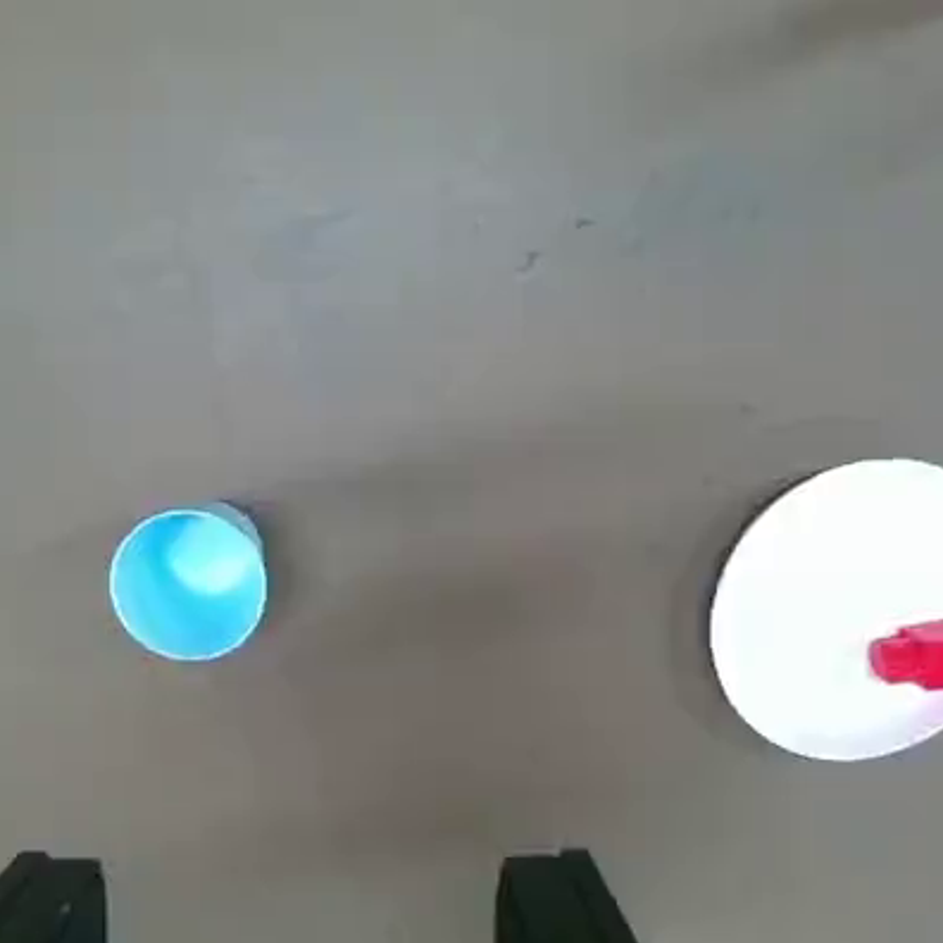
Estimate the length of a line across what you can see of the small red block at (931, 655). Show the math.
Real span ≈ 3.9 cm
Edge pixels: (931, 622), (931, 689)
Apparent span = 689 - 622 = 67 px
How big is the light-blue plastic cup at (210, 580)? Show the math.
Real span ≈ 8.6 cm
Edge pixels: (110, 595), (266, 573)
Apparent span = √((266 - 110)² + (595 - 573)²) = 158 px
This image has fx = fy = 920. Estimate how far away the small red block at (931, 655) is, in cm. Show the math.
Distance from the camera = focal length × real span / apparent span = 920 × 3.9 / 67 = 53.6 cm
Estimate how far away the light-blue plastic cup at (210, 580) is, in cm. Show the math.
Distance from the camera = focal length × real span / apparent span = 920 × 8.6 / 158 = 50.1 cm
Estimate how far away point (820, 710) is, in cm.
55.3
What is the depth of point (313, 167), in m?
0.48
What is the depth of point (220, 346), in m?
0.50
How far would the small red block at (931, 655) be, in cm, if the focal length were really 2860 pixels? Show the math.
Distance from the camera = focal length × real span / apparent span = 2860 × 3.9 / 67 = 166.5 cm
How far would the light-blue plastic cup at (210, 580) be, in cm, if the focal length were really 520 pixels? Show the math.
Distance from the camera = focal length × real span / apparent span = 520 × 8.6 / 158 = 28.3 cm
